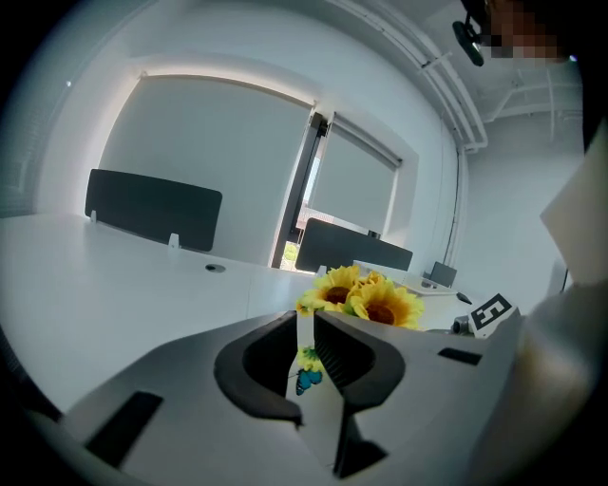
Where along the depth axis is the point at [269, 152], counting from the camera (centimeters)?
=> 65.2 cm
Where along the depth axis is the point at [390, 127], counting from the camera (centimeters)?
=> 70.7 cm
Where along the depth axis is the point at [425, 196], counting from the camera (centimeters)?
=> 92.6 cm
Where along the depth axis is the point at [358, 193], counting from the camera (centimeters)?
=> 92.7 cm
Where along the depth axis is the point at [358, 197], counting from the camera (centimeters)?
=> 93.3 cm
